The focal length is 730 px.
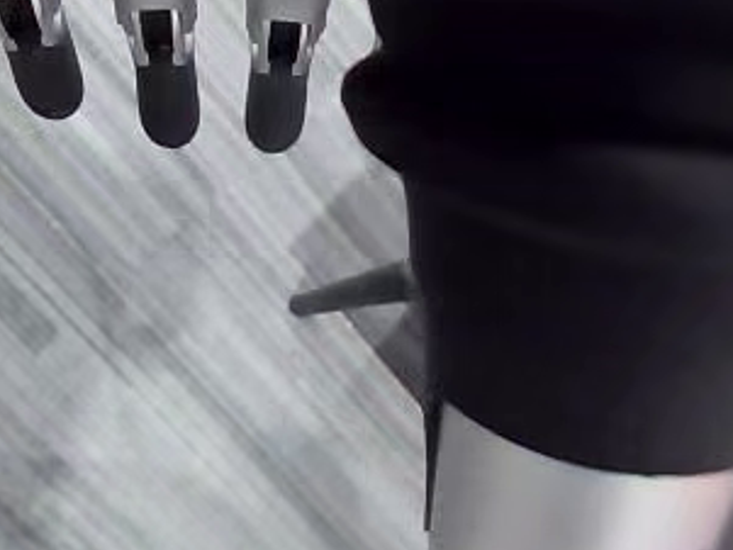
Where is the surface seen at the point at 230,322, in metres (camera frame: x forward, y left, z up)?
(0.688, 0.131, -0.045)

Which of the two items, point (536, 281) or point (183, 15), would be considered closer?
point (536, 281)

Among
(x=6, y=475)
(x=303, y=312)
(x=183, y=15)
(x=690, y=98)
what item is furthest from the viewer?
(x=303, y=312)

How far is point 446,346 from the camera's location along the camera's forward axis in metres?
0.07

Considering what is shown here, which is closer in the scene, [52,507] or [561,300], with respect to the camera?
[561,300]

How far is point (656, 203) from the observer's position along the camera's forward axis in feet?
0.17

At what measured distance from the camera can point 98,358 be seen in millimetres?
621

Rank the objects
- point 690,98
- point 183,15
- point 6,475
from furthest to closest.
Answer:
1. point 6,475
2. point 183,15
3. point 690,98

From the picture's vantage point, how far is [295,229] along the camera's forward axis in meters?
0.73

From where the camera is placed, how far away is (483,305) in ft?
0.21

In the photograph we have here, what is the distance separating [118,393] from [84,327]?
0.214 ft

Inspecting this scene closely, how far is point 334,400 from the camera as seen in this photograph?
753mm

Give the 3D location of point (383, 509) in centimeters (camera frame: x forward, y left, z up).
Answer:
(78.3, -1.6, -24.7)

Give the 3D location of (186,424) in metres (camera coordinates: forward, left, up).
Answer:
(0.662, 0.166, -0.137)

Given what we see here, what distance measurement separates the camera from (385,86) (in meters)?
0.06

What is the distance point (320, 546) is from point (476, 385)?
72.1cm

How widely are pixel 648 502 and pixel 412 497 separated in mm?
769

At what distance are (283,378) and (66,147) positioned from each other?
299mm

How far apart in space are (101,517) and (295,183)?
35.7 cm

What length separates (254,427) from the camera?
701mm

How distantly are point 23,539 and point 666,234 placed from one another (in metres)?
0.65

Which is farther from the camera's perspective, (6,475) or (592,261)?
(6,475)

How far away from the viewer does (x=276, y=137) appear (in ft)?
0.61
